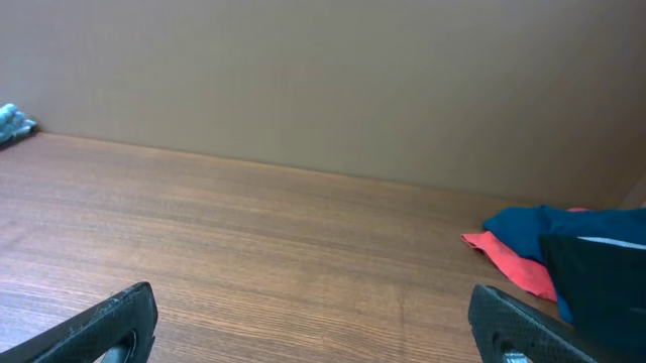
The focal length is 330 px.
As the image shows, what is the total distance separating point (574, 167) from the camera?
54.8 cm

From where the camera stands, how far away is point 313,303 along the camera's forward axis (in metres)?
0.330

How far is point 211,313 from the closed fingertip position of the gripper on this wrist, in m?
0.251

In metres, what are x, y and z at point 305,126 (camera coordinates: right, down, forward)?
(-0.026, -0.095, 0.578)

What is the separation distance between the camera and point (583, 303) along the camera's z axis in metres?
0.322

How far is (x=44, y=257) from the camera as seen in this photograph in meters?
0.350

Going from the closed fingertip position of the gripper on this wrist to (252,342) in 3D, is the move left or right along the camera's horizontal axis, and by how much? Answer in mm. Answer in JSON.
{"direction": "left", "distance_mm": 58}

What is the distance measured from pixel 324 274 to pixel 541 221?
0.988 ft

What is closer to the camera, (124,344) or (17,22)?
(124,344)

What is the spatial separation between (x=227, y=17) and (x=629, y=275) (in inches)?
24.20

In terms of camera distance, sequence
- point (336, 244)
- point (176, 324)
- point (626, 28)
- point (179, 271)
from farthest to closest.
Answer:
point (626, 28) → point (336, 244) → point (179, 271) → point (176, 324)

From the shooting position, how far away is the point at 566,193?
0.569m

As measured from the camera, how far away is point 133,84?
1.918ft

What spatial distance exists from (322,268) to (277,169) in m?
0.270

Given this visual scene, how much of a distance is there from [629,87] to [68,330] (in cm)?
68.0

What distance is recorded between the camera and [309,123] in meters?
0.574

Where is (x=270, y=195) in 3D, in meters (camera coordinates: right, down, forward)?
(-0.079, 0.024, 0.521)

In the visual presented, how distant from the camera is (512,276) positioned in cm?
39.4

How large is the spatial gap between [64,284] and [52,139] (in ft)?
1.481

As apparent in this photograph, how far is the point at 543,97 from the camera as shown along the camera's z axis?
0.505 metres

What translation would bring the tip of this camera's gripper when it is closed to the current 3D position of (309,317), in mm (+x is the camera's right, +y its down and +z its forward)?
(-10, 97, 219)

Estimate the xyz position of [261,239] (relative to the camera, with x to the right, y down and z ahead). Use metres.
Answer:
(-0.074, 0.075, 0.415)

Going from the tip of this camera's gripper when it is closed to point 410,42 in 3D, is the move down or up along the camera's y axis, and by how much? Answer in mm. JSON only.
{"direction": "up", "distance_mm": 244}

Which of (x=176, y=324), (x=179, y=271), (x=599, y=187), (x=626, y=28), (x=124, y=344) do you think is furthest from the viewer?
(x=599, y=187)

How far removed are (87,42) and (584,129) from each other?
0.843 metres

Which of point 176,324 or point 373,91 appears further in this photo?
point 373,91

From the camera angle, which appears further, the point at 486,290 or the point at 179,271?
the point at 179,271
